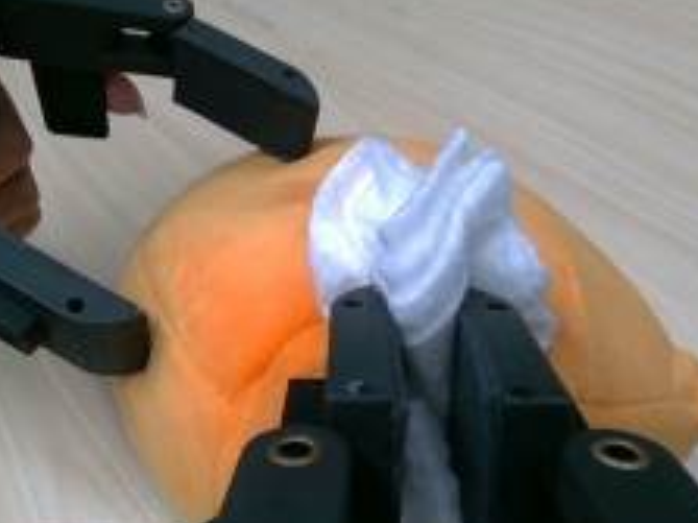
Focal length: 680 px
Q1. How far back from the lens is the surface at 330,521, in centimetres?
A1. The surface at 330,521 sits about 5.6 cm away.

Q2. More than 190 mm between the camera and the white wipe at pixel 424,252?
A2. no

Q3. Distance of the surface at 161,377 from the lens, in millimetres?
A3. Roughly 126 mm.

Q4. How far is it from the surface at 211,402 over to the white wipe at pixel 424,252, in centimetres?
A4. I get 4.3 cm.

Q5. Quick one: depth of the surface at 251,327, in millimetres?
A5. It's about 112 mm away.

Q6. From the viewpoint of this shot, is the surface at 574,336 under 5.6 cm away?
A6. no

